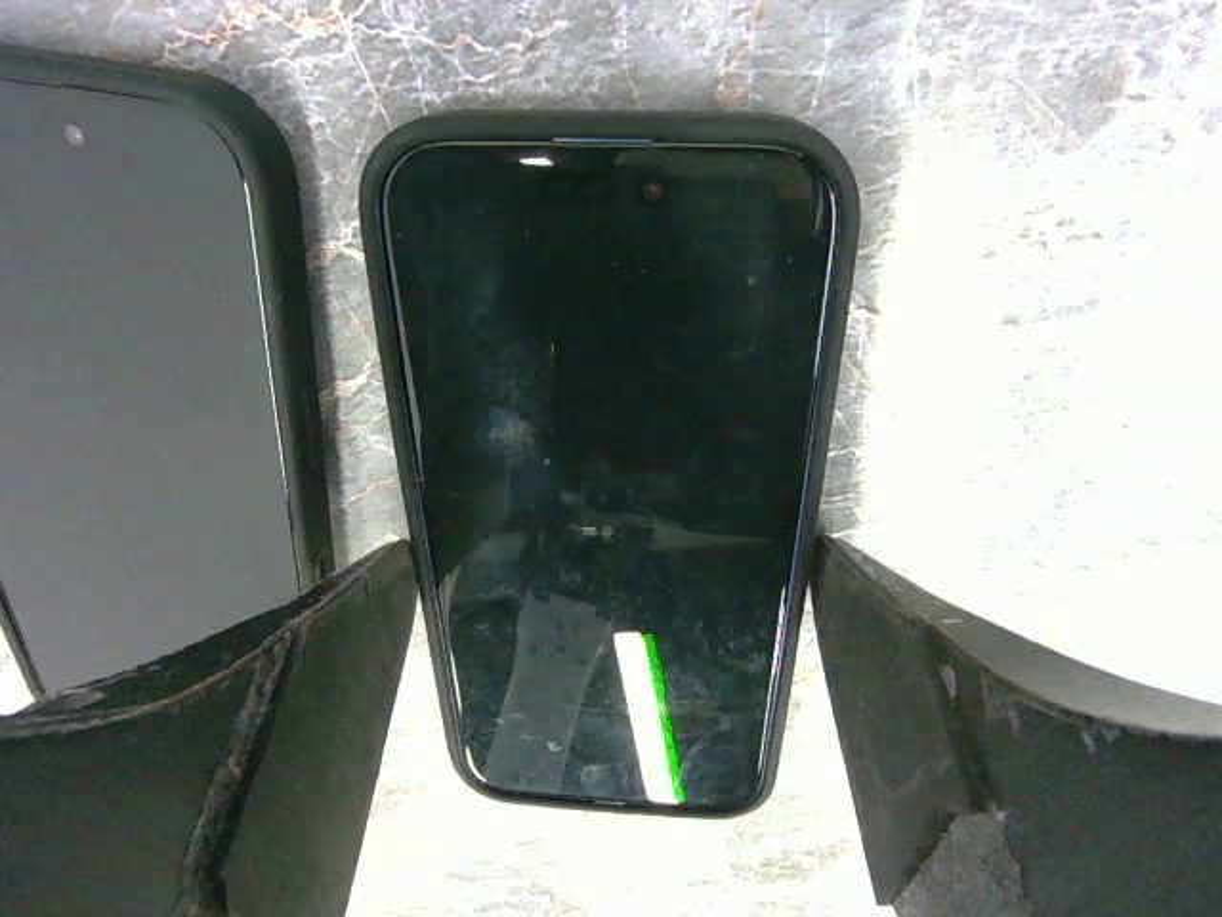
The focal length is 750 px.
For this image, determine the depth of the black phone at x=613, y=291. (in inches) The black phone at x=613, y=291 sits about 4.6 in away.
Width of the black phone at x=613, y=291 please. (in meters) Roughly 0.076 m.
